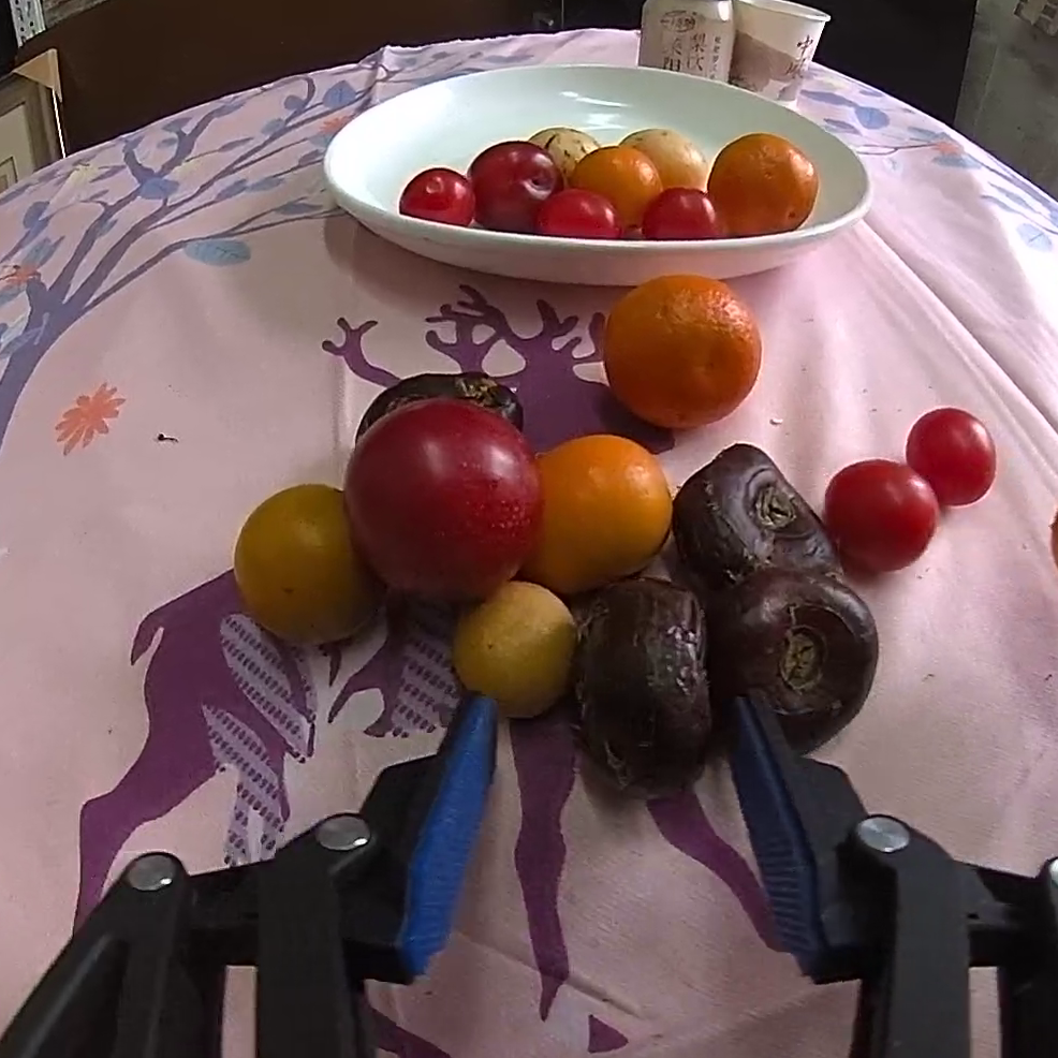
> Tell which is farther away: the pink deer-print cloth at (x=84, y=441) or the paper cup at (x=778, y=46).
the paper cup
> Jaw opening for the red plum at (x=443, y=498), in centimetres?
about 3.9 centimetres
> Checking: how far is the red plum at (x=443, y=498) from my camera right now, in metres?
about 0.117 metres
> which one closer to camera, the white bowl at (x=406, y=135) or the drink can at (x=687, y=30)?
the white bowl
